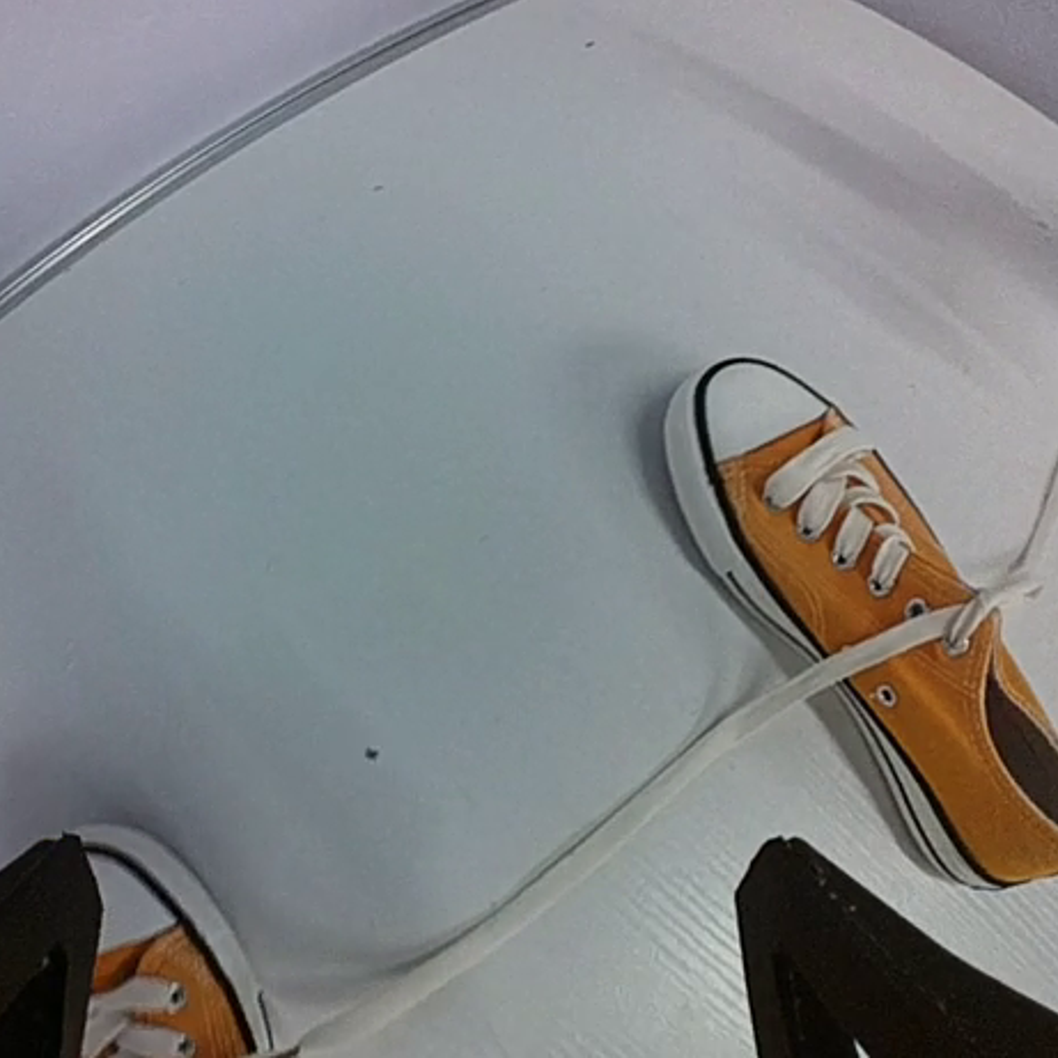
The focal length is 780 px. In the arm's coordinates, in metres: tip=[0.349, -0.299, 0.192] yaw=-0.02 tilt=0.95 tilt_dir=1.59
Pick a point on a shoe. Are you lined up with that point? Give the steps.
Shoe: pixel (175, 990)
Going straight down, the gripper lands at: (459, 889)
Offset right in the picture ≈ -0.091 m
Offset up in the picture ≈ -0.039 m
Picture right, in the arm's axes = (cos(yaw), sin(yaw)) = (cos(-0.02), sin(-0.02)) = (1.000, -0.020)
Picture up, in the arm's axes = (-sin(yaw), cos(yaw)) = (0.020, 1.000)
Move = offset right * picture right + offset up * picture up = -0.091 * (1.000, -0.020) + (-0.039) * (0.020, 1.000) = (-0.092, -0.037) m
New position = tip + move = (0.349, -0.299) + (-0.092, -0.037) = (0.257, -0.336) m
Length of the move = sqrt((-0.092)^2 + (-0.037)^2) = 0.099 m
Lined up (within 0.02 m)? 0.099 >= 0.02, so no
